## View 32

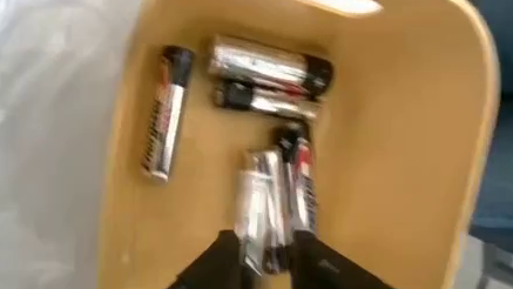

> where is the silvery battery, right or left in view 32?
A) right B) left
B) left
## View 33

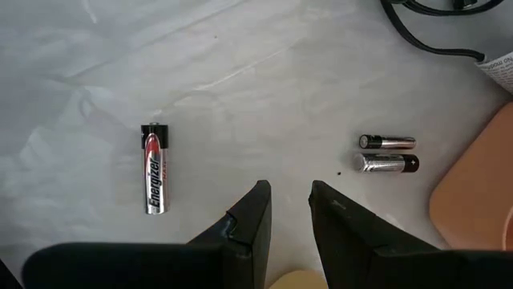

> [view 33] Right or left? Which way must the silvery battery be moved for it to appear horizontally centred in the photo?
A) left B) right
B) right
